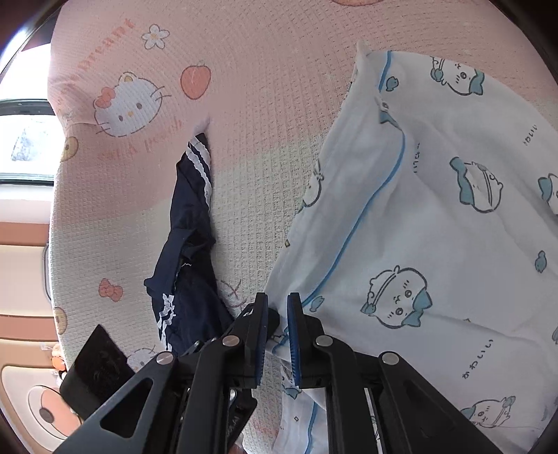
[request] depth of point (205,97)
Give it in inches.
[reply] Around 10.7in.
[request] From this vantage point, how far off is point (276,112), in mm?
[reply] The depth is 182mm.
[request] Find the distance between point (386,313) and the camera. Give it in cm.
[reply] Looks like 10.8cm.
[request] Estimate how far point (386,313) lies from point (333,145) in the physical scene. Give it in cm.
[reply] ~9.9cm
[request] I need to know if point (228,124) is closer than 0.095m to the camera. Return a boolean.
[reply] False
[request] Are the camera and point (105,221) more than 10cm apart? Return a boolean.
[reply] True
